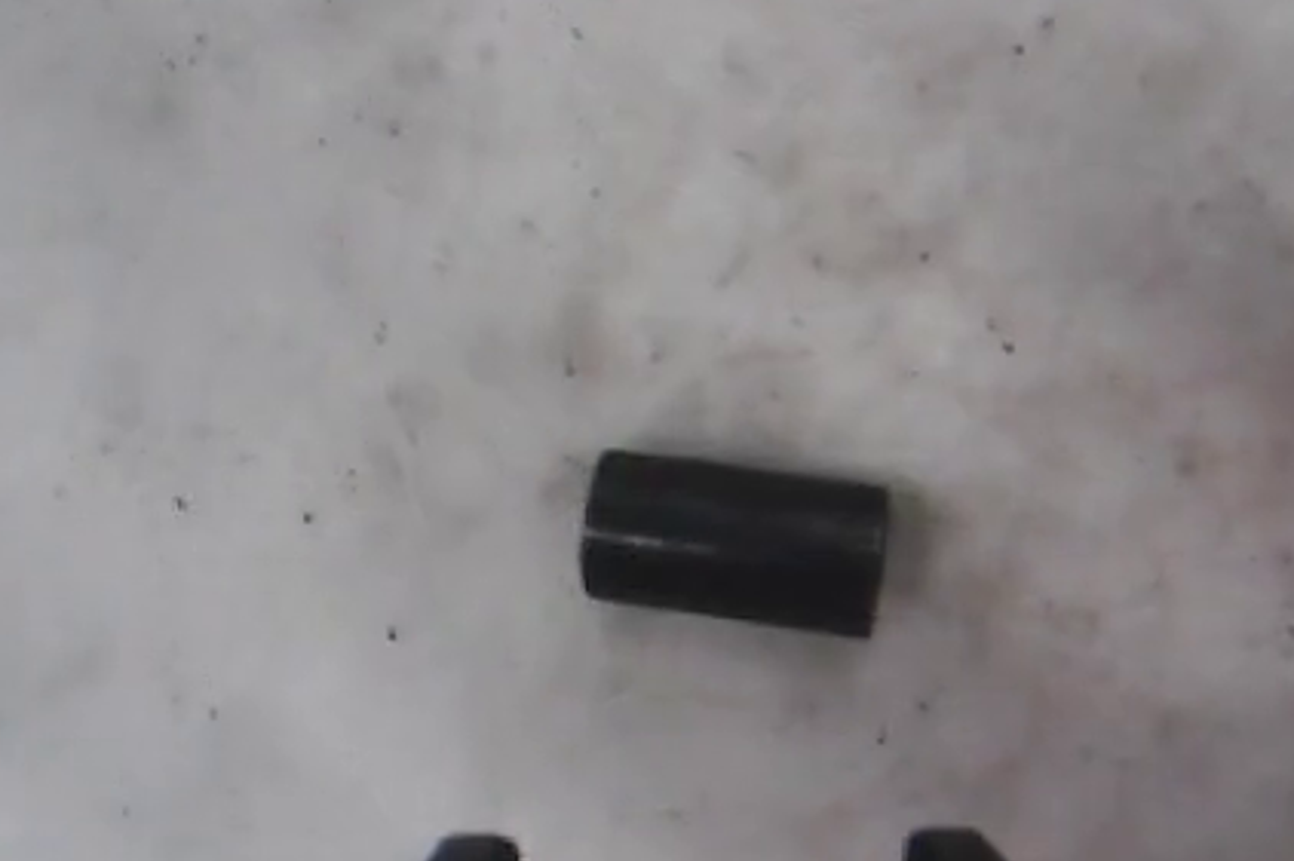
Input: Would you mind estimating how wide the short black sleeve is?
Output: Somewhere near 1.7 centimetres.
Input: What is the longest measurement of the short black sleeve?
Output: Around 3.3 centimetres long.
